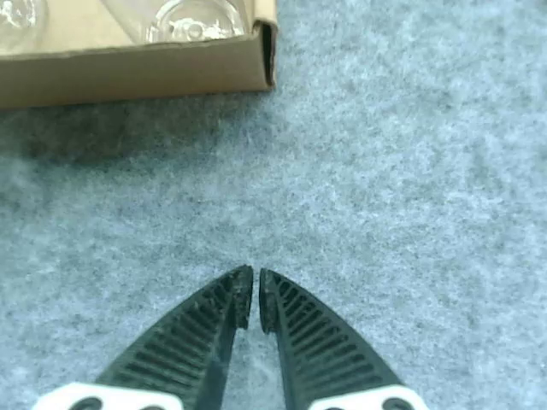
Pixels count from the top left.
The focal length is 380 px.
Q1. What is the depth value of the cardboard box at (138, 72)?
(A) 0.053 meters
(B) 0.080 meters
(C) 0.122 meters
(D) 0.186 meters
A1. C

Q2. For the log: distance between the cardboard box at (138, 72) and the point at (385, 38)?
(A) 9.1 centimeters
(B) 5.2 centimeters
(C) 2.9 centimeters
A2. A

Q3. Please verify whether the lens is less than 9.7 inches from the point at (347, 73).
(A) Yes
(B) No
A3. A

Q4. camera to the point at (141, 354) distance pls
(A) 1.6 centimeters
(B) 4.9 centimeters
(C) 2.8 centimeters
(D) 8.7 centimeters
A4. D

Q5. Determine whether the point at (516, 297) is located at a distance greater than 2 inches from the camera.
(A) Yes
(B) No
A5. A

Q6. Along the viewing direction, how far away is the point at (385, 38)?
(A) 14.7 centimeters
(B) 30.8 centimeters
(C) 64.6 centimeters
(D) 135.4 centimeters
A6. A

